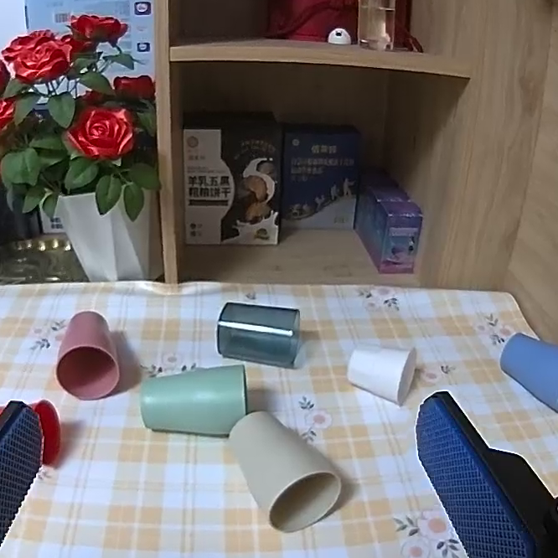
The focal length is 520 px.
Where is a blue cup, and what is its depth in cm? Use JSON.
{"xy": [544, 371], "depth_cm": 52.4}
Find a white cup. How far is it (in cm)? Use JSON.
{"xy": [383, 374], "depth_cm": 54.0}
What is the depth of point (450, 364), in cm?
61.6
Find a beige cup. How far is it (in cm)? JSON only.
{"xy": [288, 470], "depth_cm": 39.7}
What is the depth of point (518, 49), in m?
0.592
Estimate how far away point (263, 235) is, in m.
0.959
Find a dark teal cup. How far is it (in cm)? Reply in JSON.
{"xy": [259, 333], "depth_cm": 60.1}
